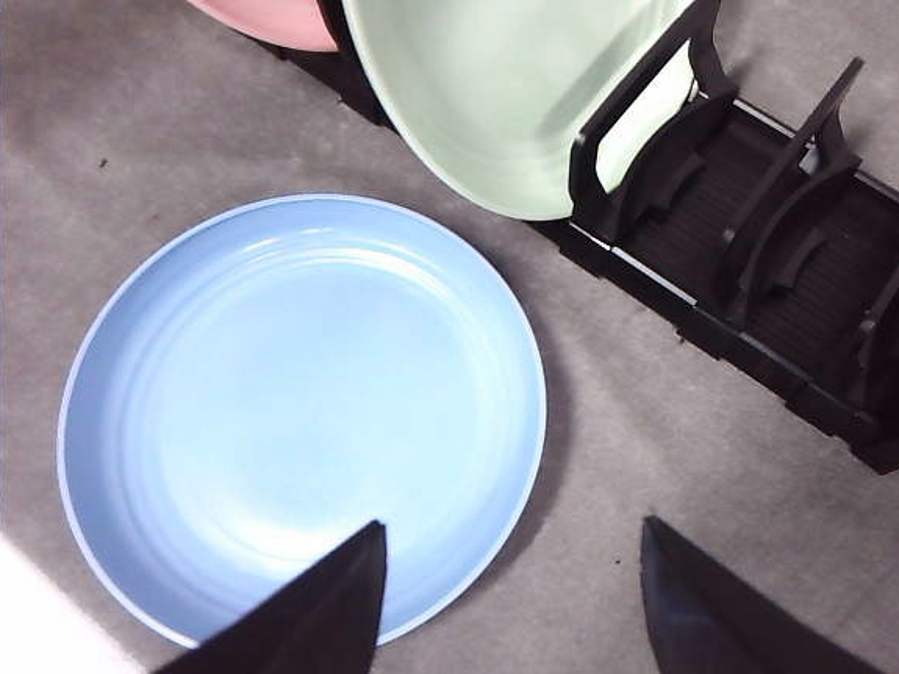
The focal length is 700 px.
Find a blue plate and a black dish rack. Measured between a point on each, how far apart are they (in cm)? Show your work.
Blue plate: pixel (318, 366), depth ≈ 31.8 cm
Black dish rack: pixel (846, 293), depth ≈ 32.9 cm
Offset in the image plane ≈ 24.5 cm
Depth offset = 32.9 - 31.8 = 1.1 cm
Distance = sqrt(offset in the image plane^2 + depth offset^2) = sqrt(24.5^2 + 1.1^2) = 24.5 cm
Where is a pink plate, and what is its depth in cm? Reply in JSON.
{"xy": [294, 24], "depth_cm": 31.6}
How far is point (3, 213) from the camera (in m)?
0.348
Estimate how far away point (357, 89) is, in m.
0.350
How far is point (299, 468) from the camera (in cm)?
30.5
